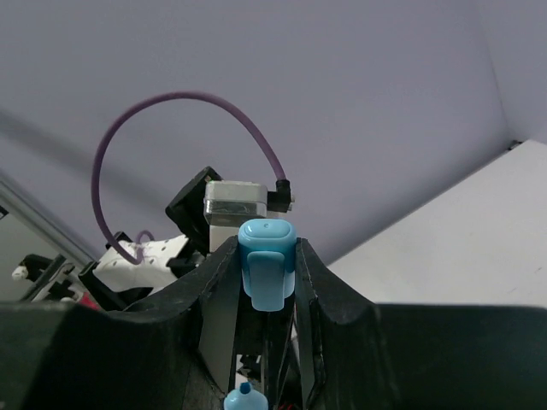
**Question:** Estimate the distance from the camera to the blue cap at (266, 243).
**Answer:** 14 cm

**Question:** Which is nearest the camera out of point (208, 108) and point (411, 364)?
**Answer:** point (411, 364)

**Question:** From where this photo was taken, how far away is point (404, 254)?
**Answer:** 75 cm

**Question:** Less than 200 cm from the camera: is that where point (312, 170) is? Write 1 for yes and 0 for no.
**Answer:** 1

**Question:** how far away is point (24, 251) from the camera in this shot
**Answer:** 173 cm

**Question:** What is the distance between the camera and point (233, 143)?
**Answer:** 71 cm

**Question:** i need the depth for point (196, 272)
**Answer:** 10 cm

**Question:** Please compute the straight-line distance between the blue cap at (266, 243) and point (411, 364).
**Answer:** 11 cm

